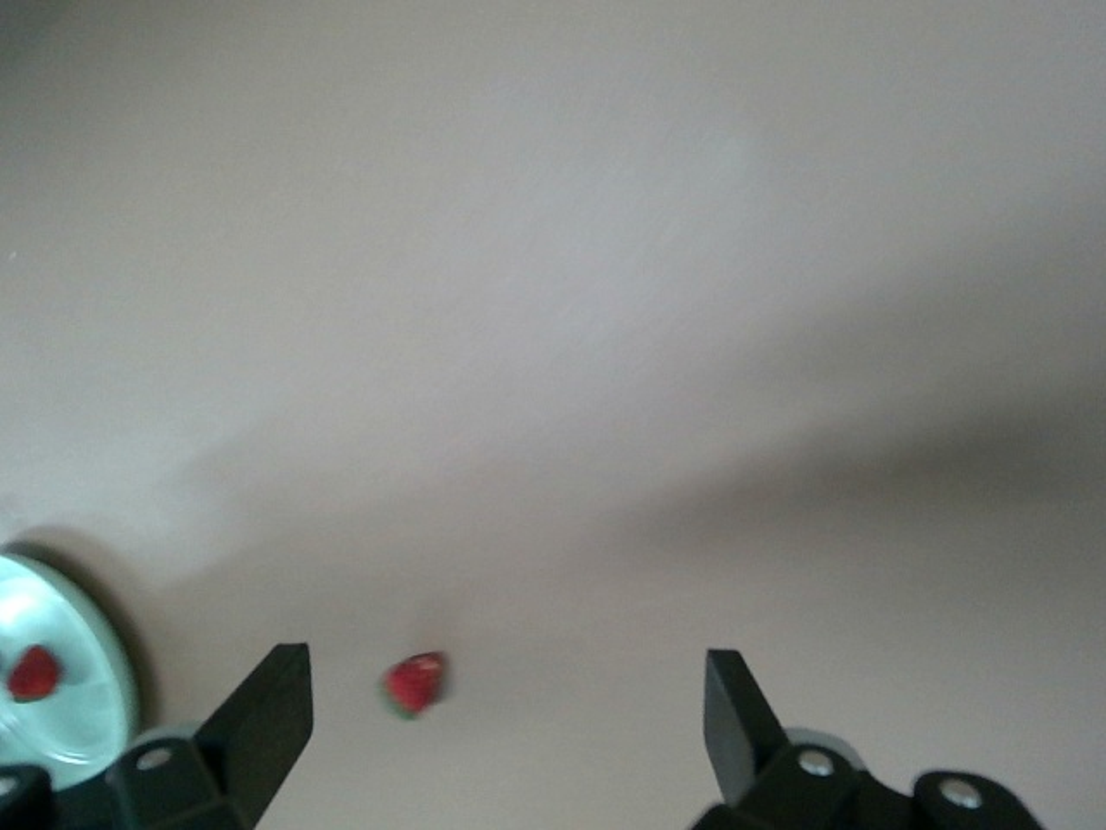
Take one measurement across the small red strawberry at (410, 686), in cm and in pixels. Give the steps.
Physical size ≈ 3.7 cm
Edge pixels: (389, 703), (446, 661)
Apparent size = sqrt((446 - 389)^2 + (703 - 661)^2) = 71 px
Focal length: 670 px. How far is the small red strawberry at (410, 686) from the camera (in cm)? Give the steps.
Depth = focal length * physical size / apparent size = 670 * 3.7 / 71 = 34.9 cm
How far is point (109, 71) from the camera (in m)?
0.364
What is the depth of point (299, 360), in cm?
36.5
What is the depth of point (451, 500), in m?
0.354
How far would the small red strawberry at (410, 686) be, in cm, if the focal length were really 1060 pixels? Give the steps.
Depth = focal length * physical size / apparent size = 1060 * 3.7 / 71 = 55.2 cm
